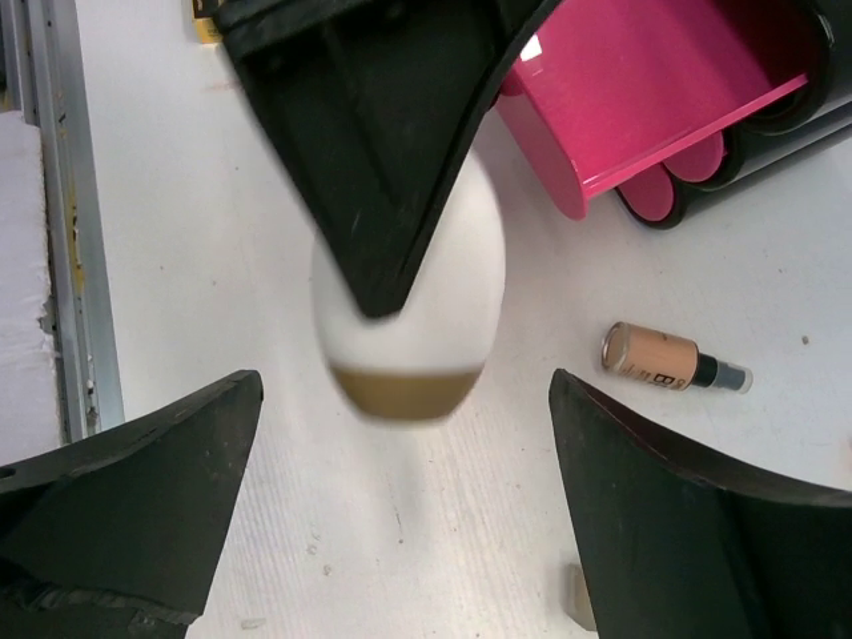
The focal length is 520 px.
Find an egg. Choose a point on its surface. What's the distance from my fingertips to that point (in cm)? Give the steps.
Where the fingertips would meet: pixel (404, 385), depth ≈ 14.9 cm
Egg: pixel (413, 313), depth ≈ 16.3 cm
Forward = object depth − fingertip depth = 16.3 − 14.9 = 1.4 cm
Right of the fingertips ≈ 0.2 cm
Down from the fingertips ≈ -2.1 cm
Straight-line distance = √(forward² + right² + down²) = √(1.4² + 0.2² + (-2.1)²) = 2.5 cm
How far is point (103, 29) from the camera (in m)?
0.404
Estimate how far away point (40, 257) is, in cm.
35.2
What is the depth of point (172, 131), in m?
0.387
